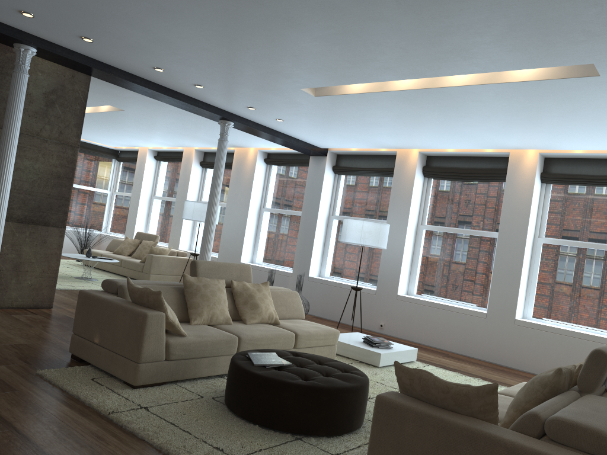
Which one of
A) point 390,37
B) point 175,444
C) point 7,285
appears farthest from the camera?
point 7,285

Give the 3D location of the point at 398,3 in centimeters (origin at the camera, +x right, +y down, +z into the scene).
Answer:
(65, -154, 362)

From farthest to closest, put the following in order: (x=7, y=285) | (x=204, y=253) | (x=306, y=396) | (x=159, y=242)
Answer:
1. (x=159, y=242)
2. (x=204, y=253)
3. (x=7, y=285)
4. (x=306, y=396)

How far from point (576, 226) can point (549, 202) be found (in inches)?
19.5

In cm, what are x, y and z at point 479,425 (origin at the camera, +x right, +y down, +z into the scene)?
(79, 88, 234)

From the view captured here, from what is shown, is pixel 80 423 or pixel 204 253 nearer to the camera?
pixel 80 423

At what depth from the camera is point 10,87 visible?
18.4 ft

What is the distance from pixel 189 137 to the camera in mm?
10473

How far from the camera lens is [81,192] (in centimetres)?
1393

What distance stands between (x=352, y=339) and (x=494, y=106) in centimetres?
314

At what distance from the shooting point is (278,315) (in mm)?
5780

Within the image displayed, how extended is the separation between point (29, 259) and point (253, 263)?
514 cm

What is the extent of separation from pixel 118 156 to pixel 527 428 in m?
13.9

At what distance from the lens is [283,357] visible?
163 inches

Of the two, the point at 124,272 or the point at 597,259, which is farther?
the point at 124,272

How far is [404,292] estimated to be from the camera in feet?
28.1

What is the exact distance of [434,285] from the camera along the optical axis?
8.37m

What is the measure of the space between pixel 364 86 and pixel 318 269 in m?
4.64

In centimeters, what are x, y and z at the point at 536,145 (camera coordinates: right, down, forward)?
(306, -108, 690)

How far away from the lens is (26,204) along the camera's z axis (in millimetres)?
6066

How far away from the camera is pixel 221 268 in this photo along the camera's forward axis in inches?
210

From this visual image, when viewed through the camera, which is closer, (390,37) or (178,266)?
(390,37)

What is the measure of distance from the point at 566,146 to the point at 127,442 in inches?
243
